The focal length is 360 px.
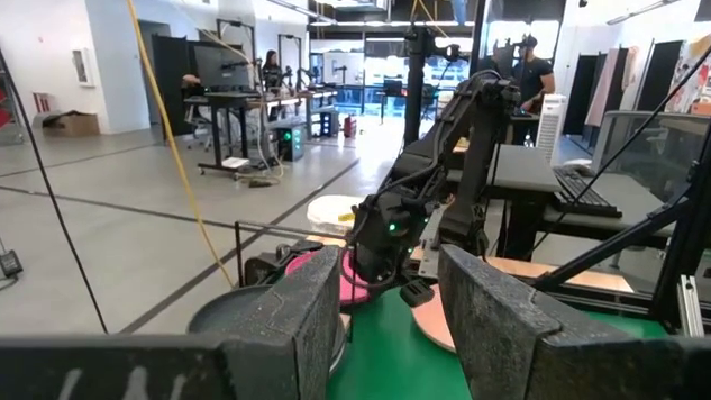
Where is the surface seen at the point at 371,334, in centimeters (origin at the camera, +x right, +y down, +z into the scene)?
(2.7, 22.7, 61.0)

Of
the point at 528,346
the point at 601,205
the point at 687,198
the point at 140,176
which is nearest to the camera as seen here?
the point at 528,346

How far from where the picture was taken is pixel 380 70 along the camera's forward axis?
5.205 m

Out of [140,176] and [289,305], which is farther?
[140,176]

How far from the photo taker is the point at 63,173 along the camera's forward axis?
13.775ft

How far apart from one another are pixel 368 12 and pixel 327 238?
16.856 ft

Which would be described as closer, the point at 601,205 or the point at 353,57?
the point at 601,205

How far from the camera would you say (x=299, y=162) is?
484.6cm

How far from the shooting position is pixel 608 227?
0.919m

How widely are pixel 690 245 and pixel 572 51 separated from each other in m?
5.541

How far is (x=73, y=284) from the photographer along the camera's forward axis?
7.268 feet

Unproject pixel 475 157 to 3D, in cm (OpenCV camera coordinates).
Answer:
(23.1, -8.1, 69.6)

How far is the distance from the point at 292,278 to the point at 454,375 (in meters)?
0.535

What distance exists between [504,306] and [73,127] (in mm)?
7060

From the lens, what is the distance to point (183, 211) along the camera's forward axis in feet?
10.632

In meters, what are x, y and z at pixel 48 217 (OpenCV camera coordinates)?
(-2.645, 0.151, 3.122)

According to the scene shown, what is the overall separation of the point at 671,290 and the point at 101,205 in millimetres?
4020

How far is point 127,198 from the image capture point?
3528 millimetres

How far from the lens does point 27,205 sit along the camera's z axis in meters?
3.376

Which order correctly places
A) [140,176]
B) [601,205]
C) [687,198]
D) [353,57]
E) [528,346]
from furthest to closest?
[353,57], [140,176], [601,205], [687,198], [528,346]

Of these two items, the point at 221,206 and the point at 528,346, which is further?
the point at 221,206

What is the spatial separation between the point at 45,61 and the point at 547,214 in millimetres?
7053

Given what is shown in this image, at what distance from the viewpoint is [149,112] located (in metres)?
5.951
